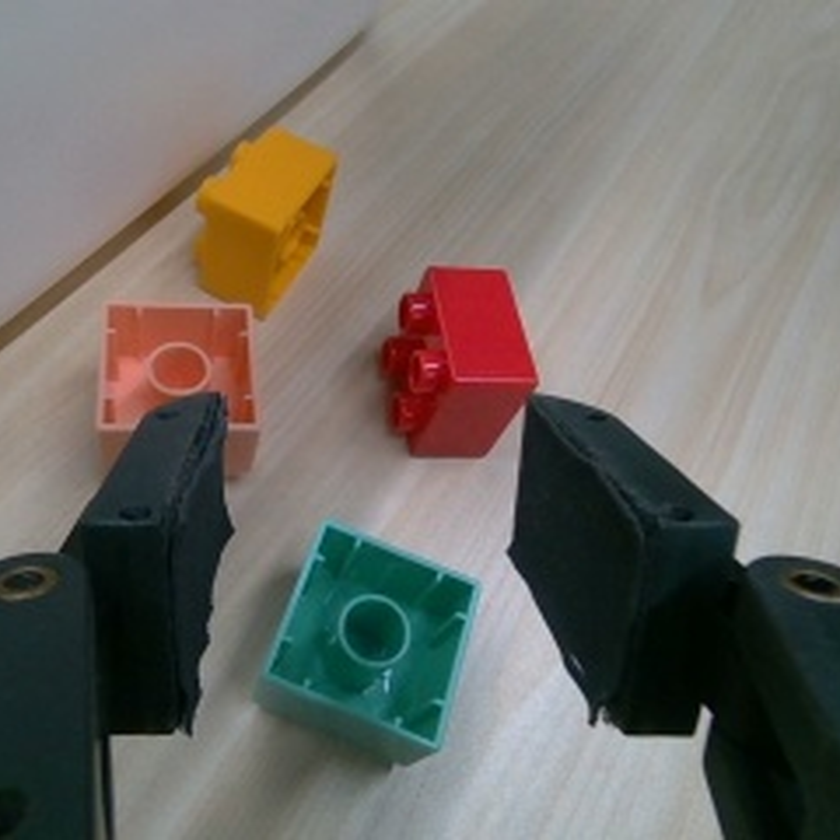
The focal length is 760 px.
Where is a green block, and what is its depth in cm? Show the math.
Position in the image: (358, 677)
Edge pixels: (289, 611), (457, 680)
Apparent size = sqrt((457 - 289)**2 + (680 - 611)**2) = 182 px
Physical size ~ 3.1 cm
Distance from the camera = focal length * physical size / apparent size = 760 * 3.1 / 182 = 12.9 cm
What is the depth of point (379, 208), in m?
0.223
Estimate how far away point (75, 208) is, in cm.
16.4
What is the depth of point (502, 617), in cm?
16.1
